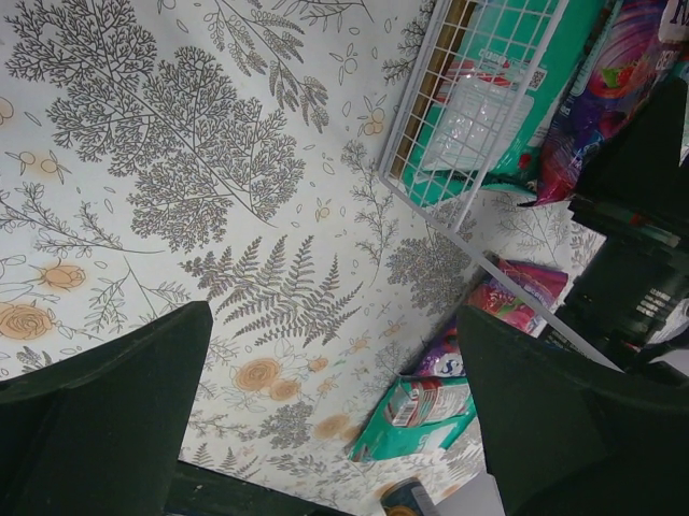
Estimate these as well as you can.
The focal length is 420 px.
1. Need to know if the point at (470,231) is further from the camera than the point at (180,240). Answer yes or no.
Yes.
2. Depth estimate for the point at (522,47), please. In centimetres, please.
22.7 cm.
3. Based on this photo, what's the distance between the point at (300,216) and the point at (522,47) (centimetres)?
16.2 cm.
